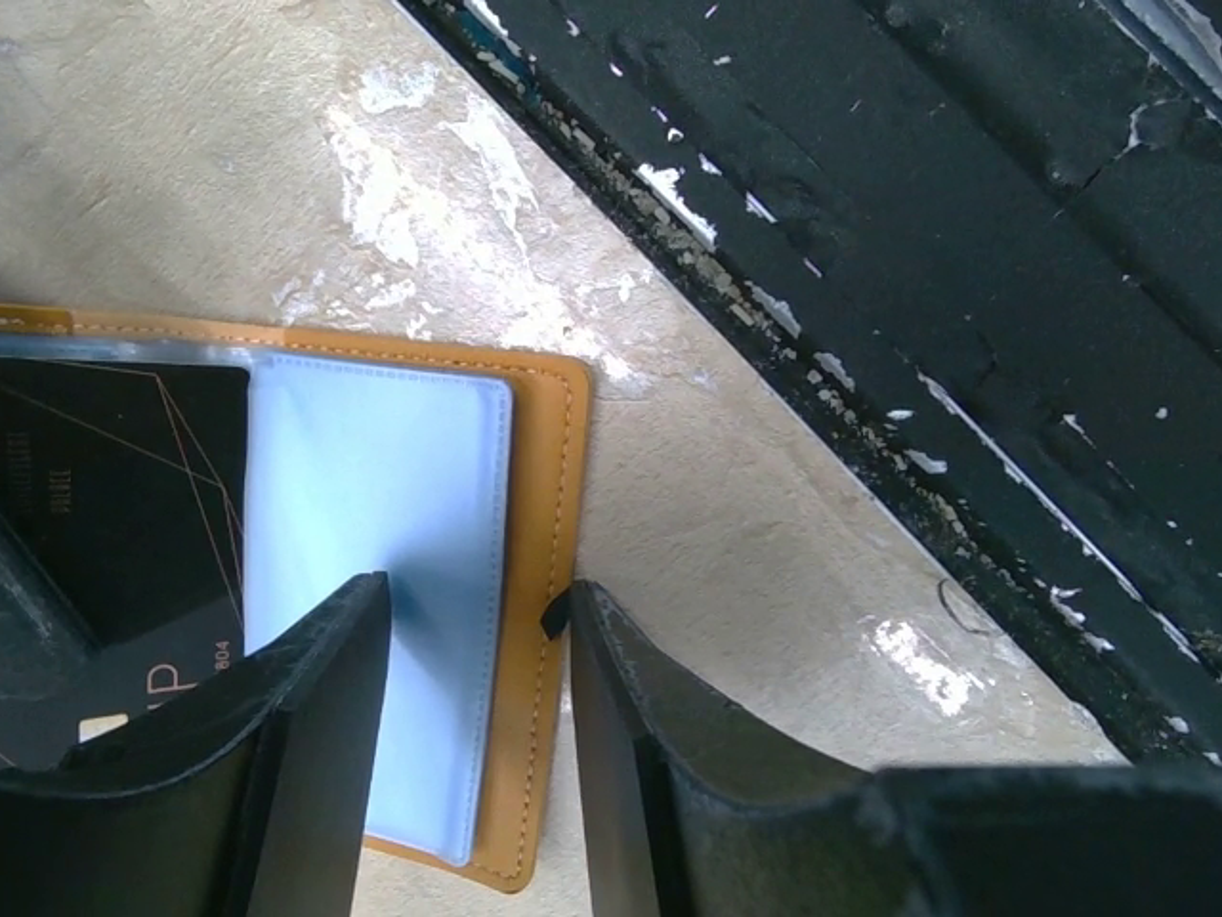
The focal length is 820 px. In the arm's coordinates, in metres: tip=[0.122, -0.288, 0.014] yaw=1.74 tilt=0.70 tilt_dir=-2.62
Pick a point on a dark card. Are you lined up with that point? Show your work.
Dark card: pixel (109, 488)
Going straight down, the gripper lands at: (485, 590)
Offset right in the picture ≈ -0.067 m
Offset up in the picture ≈ 0.019 m
Picture right, in the arm's axes = (cos(yaw), sin(yaw)) = (cos(1.74), sin(1.74)) = (-0.168, 0.986)
Picture up, in the arm's axes = (-sin(yaw), cos(yaw)) = (-0.986, -0.168)
Move = offset right × picture right + offset up × picture up = -0.067 × (-0.168, 0.986) + 0.019 × (-0.986, -0.168) = (-0.007, -0.069) m
Target = tip + move = (0.122, -0.288) + (-0.007, -0.069) = (0.115, -0.357) m
Distance to move = √((-0.007)² + (-0.069)²) = 0.069 m
Lined up (within 0.02 m)? 0.069 ≥ 0.02, so no
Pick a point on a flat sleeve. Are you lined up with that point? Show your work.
Flat sleeve: pixel (377, 516)
Going straight down, the gripper lands at: (485, 590)
Offset right in the picture ≈ -0.021 m
Offset up in the picture ≈ 0.013 m
Picture right, in the arm's axes = (cos(yaw), sin(yaw)) = (cos(1.74), sin(1.74)) = (-0.168, 0.986)
Picture up, in the arm's axes = (-sin(yaw), cos(yaw)) = (-0.986, -0.168)
Move = offset right × picture right + offset up × picture up = -0.021 × (-0.168, 0.986) + 0.013 × (-0.986, -0.168) = (-0.009, -0.023) m
Target = tip + move = (0.122, -0.288) + (-0.009, -0.023) = (0.113, -0.311) m
Distance to move = √((-0.009)² + (-0.023)²) = 0.025 m
Lined up (within 0.02 m)? 0.025 ≥ 0.02, so no
